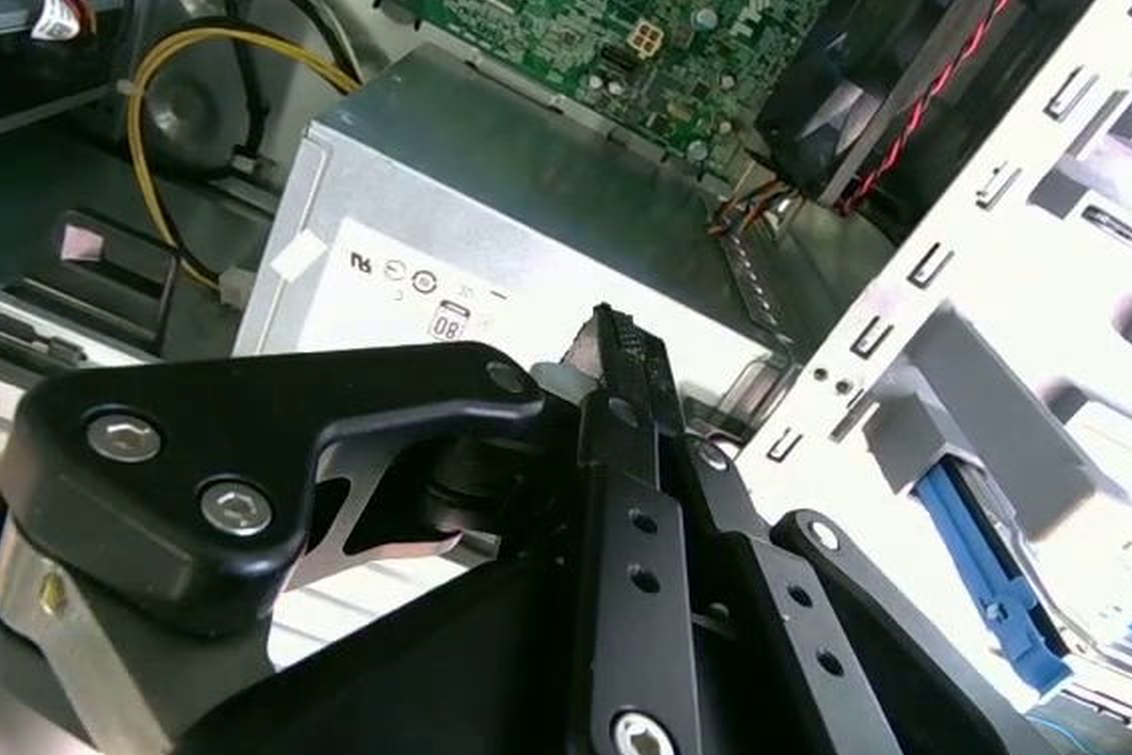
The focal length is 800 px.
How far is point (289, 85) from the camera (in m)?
0.326
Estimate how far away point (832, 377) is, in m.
0.205
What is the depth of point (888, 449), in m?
0.399
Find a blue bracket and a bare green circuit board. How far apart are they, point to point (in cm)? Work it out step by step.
Blue bracket: at (1008, 605), depth ≈ 30.1 cm
Bare green circuit board: at (670, 35), depth ≈ 30.2 cm
Difference across the image ≈ 25.4 cm
Depth difference = 30.2 − 30.1 = 0.1 cm
Straight-line distance = √(difference across the image² + depth difference²) = √(25.4² + 0.1²) = 25.4 cm
